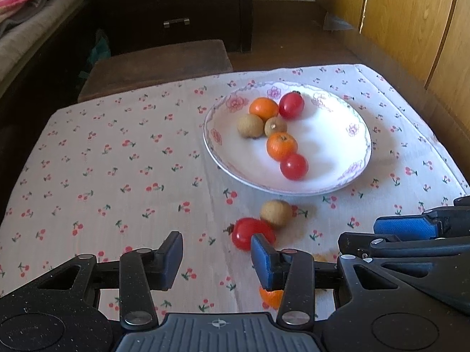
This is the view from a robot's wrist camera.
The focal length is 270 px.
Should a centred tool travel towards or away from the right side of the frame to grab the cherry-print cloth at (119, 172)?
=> away from
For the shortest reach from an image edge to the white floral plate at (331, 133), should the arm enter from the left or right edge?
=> right
